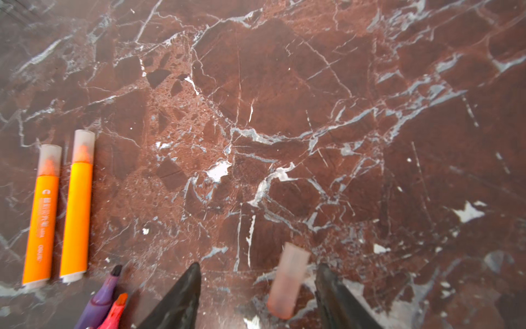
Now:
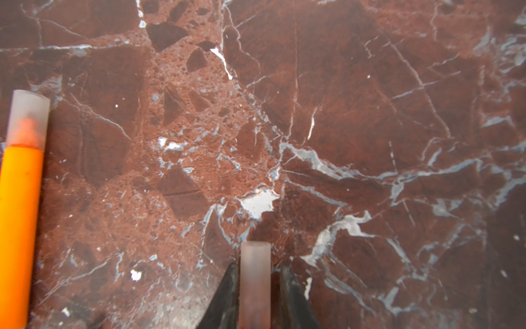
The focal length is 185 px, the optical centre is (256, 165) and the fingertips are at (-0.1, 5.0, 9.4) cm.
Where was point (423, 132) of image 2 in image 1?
[331, 98]
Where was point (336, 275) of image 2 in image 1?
[272, 210]
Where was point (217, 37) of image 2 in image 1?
[188, 69]
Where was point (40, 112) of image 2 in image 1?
[89, 141]
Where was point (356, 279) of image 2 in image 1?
[286, 211]
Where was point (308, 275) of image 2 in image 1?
[253, 213]
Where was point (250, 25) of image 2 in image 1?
[208, 56]
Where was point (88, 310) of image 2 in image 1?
[119, 257]
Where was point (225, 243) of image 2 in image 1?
[198, 201]
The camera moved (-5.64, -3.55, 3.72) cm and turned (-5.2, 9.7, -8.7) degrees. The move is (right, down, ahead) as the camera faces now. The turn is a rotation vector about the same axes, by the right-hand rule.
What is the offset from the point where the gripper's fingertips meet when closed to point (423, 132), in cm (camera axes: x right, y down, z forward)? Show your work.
Same point in image 1: (331, 98)
Lens distortion: small
With the camera's turn undone = (331, 98) rotated by (5.2, -9.7, 8.7) degrees = (309, 93)
Disparity in x = 309 - 423 = -114 px
Pixels from centre = 309 - 256 = 53 px
Depth = (focal length × move right - pixels from centre × move ahead) / disparity = (185 × (-5.64) - 53 × 3.72) / (-114) = (-1043.4 - 197.16) / (-114) = -1240.56 / (-114) = 10.9 cm
Right of the camera ≈ 9.9 cm
Down from the camera ≈ -1.8 cm
Offset = (right, down, depth) - fingertips = (9.9, -1.8, 10.9) - (-0.1, 5.0, 9.4) = (10.0, -6.8, 1.5) cm
Between the fingers? no
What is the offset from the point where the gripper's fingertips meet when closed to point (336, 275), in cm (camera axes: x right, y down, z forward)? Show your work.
Same point in image 1: (272, 210)
Lens distortion: small
With the camera's turn undone = (272, 210) rotated by (5.2, -9.7, 8.7) degrees = (235, 192)
Disparity in x = 235 - 336 = -101 px
Pixels from centre = 235 - 256 = -21 px
Depth = (focal length × move right - pixels from centre × move ahead) / disparity = (185 × (-5.64) - (-21) × 3.72) / (-101) = (-1043.4 - (-78.12)) / (-101) = -965.28 / (-101) = 9.6 cm
Right of the camera ≈ 4.2 cm
Down from the camera ≈ 5.3 cm
Offset = (right, down, depth) - fingertips = (4.2, 5.3, 9.6) - (-0.1, 5.0, 9.4) = (4.3, 0.3, 0.2) cm
Between the fingers? maybe
